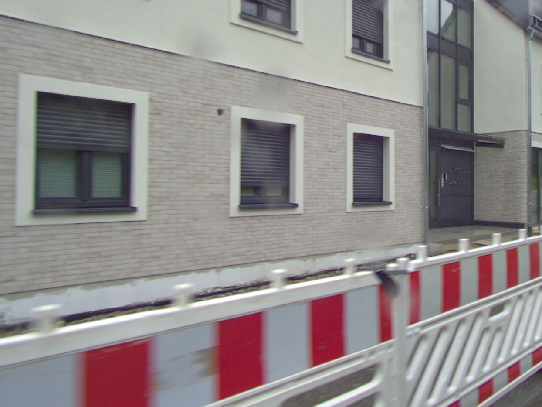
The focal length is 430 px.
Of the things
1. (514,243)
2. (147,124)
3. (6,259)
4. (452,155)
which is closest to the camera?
(6,259)

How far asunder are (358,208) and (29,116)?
550 cm

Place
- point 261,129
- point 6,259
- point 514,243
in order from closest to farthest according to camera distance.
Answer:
1. point 6,259
2. point 261,129
3. point 514,243

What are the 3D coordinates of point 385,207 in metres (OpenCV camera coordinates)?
(2.37, 0.09, 8.74)

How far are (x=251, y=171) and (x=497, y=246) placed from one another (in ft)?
22.1

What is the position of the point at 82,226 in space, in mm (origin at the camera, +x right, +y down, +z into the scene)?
(-2244, 259, 5535)

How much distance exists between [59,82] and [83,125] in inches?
22.0

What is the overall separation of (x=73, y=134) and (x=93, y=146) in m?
0.26

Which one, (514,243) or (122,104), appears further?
(514,243)

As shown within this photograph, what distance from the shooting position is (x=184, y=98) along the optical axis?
6211 mm

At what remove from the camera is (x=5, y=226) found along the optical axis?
512 centimetres

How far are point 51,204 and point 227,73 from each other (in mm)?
2937

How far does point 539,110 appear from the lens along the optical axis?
13073 mm

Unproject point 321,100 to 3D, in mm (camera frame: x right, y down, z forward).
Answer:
(927, -1794, 7680)

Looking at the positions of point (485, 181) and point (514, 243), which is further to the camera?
point (485, 181)

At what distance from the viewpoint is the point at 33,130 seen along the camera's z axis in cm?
521

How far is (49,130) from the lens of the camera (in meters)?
5.43

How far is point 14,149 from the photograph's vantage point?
511cm

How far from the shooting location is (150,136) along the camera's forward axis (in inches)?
235

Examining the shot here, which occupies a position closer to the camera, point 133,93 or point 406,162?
point 133,93

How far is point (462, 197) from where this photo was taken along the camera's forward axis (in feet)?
44.5

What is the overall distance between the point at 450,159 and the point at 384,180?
213 inches

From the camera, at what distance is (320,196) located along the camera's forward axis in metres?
7.74
